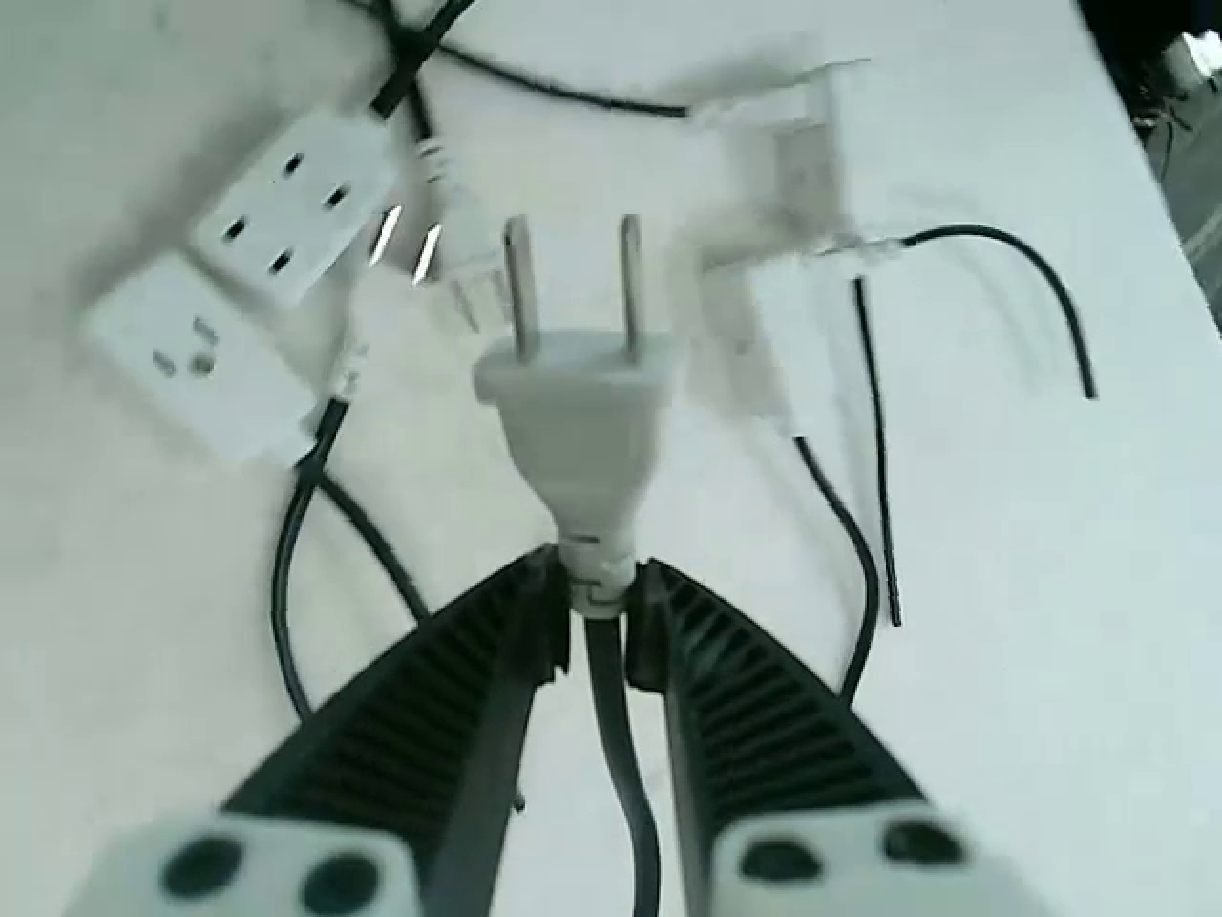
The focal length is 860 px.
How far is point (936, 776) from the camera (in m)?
0.34
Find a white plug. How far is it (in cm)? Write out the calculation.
Pixel: (281, 224)
Edge pixels: (232, 280), (374, 120)
Size in pixels = √((374 - 232)² + (280 - 120)²) = 214 px
Physical size ≈ 5.4 cm
Depth = focal length · physical size / size in pixels = 860 · 5.4 / 214 = 21.7 cm
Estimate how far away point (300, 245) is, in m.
0.21
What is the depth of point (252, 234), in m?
0.20
